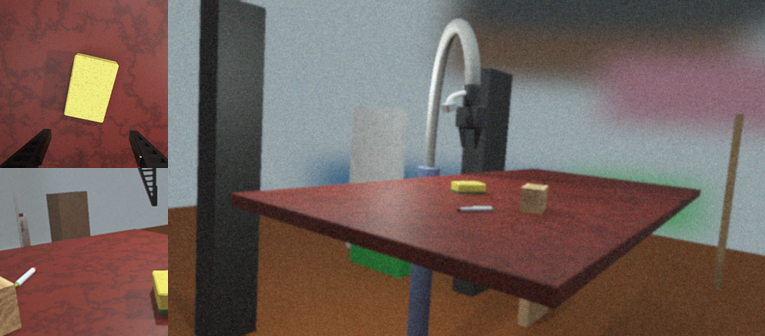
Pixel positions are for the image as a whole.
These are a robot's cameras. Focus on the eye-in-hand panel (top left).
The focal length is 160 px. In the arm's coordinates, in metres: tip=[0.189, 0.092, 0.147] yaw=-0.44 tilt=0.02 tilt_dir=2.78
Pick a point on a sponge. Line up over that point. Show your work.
Sponge: at (90, 87)
Where the gripper would land: (93, 87)
Offset right in the picture: about -0.003 m
Offset up in the picture: about 0.000 m
Picture right, in the arm's axes = (cos(yaw), sin(yaw)) = (cos(-0.44), sin(-0.44)) = (0.905, -0.426)
Picture up, in the arm's axes = (-sin(yaw), cos(yaw)) = (0.426, 0.905)
Move = offset right * picture right + offset up * picture up = -0.003 * (0.905, -0.426) + 0.000 * (0.426, 0.905) = (-0.003, 0.001) m
Goal = tip + move = (0.189, 0.092) + (-0.003, 0.001) = (0.186, 0.093) m
Length of the move = sqrt((-0.003)^2 + 0.001^2) = 0.003 m
Already lined up (within 0.02 m)? 0.003 < 0.02, so yes
